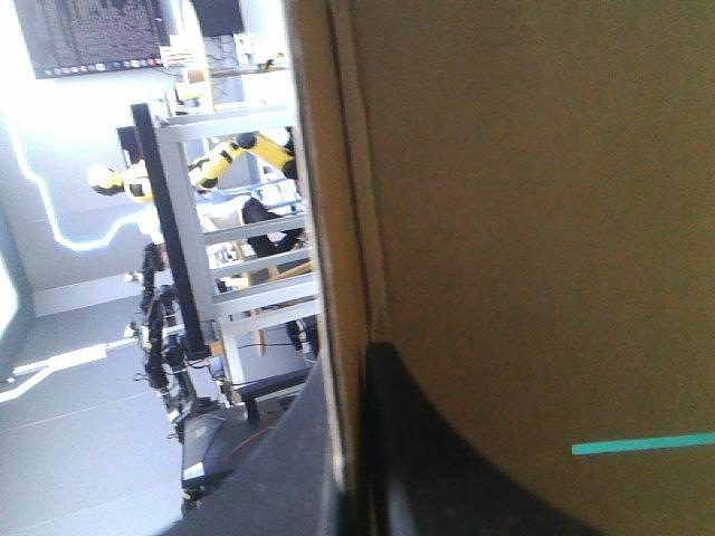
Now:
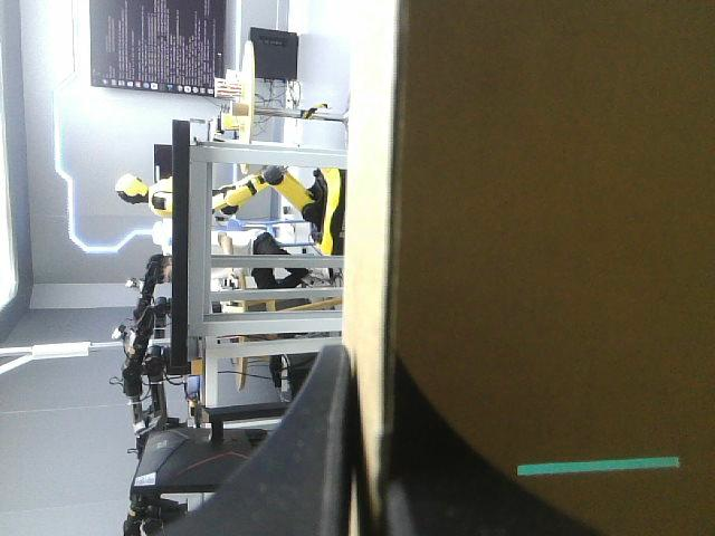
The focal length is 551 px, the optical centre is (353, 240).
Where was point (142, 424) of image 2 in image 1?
[176, 412]
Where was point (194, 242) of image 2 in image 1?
[184, 227]
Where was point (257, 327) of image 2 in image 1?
[266, 299]
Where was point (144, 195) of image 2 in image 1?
[120, 185]
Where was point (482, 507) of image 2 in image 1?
on the gripper
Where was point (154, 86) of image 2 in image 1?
[100, 67]
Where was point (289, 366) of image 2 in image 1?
[306, 328]
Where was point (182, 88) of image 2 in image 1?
[129, 64]
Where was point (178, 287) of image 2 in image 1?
[178, 273]
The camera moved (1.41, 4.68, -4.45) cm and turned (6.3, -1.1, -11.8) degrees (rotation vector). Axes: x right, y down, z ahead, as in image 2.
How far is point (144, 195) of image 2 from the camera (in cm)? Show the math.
Match in image 1: (120, 185)
Lens distortion: small
Without the rotation = (120, 185) rotated by (-6.3, 1.1, 11.8) degrees = (144, 201)
Disparity in y = 201 - 195 = 6 px, too small to triangulate
Depth ≈ 355.1 cm
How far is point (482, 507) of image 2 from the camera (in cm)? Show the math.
Match in image 1: it moves with the camera, so can't triangulate
Depth ≈ 6.2 cm
